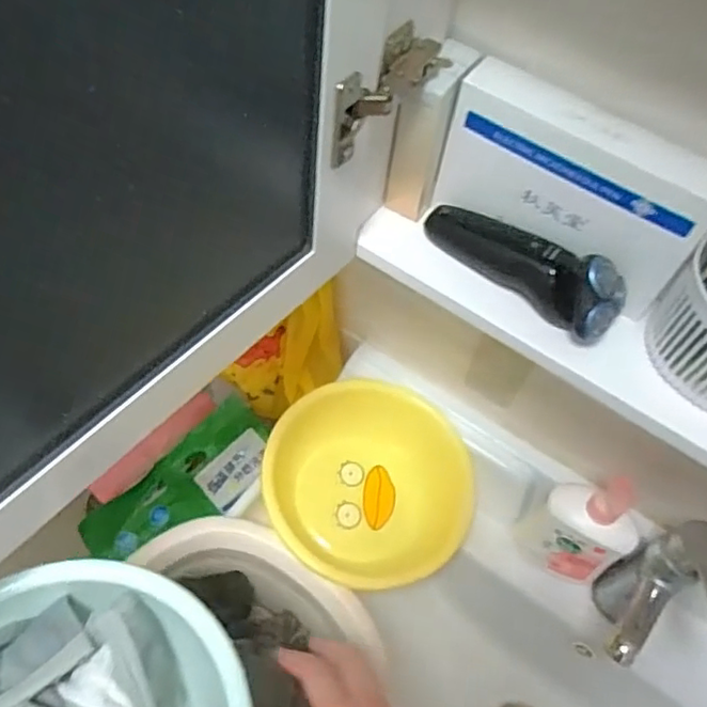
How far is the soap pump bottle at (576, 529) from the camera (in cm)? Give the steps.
Opposite edges: (513, 529), (638, 530)
Physical size ≈ 13.3 cm
Apparent size = √((638 - 513)² + (530 - 529)²) = 125 px
Focal length ≈ 650 px
Distance = focal length × physical size / apparent size = 650 × 13.3 / 125 = 69.2 cm
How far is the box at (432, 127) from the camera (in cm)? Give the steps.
Opposite edges: (454, 40), (394, 211)
Physical size ≈ 13.7 cm
Apparent size = √((454 - 394)² + (211 - 40)²) = 181 px
Distance = focal length × physical size / apparent size = 650 × 13.7 / 181 = 49.2 cm
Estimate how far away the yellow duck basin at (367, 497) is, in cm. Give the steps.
Opposite edges: (261, 484), (475, 484)
Physical size ≈ 24.3 cm
Apparent size = 475 - 261 = 214 px
Distance = focal length × physical size / apparent size = 650 × 24.3 / 214 = 73.8 cm
